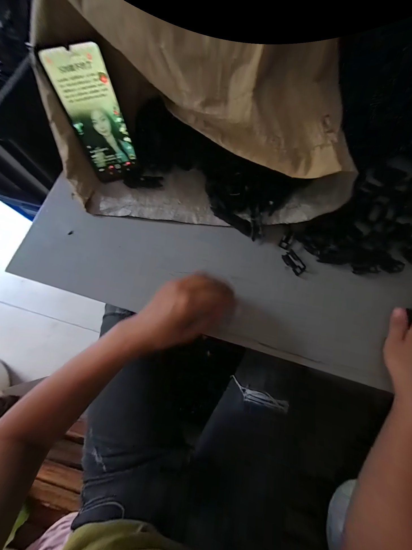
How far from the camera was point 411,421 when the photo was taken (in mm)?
248

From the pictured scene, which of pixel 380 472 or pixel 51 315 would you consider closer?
pixel 380 472

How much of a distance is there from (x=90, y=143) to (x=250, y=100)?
0.263 m

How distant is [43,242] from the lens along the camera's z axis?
0.363 metres

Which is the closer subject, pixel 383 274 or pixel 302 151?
pixel 302 151

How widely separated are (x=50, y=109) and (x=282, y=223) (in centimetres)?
38.4

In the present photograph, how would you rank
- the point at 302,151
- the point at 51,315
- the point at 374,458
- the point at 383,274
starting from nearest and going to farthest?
the point at 302,151 → the point at 374,458 → the point at 383,274 → the point at 51,315

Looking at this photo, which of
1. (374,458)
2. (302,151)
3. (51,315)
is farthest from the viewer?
(51,315)

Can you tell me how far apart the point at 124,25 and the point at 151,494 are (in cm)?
60.8

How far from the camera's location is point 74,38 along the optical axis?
25.3 cm

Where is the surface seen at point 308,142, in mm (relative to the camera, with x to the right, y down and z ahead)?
(106, -138, 222)

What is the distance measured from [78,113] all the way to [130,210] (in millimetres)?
146

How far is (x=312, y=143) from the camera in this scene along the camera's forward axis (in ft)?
0.727

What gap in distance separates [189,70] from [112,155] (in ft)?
0.649

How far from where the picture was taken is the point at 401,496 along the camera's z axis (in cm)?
22.7

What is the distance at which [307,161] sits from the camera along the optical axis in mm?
226

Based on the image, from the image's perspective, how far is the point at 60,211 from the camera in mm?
361

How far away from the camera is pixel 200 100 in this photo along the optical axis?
0.751ft

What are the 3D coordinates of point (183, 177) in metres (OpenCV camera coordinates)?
(-0.041, -0.175, 0.383)

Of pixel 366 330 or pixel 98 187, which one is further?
pixel 98 187

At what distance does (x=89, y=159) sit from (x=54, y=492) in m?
0.715

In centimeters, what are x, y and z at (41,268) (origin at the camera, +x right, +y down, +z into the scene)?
(-28.2, -1.1, 36.4)

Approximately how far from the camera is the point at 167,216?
1.202 feet
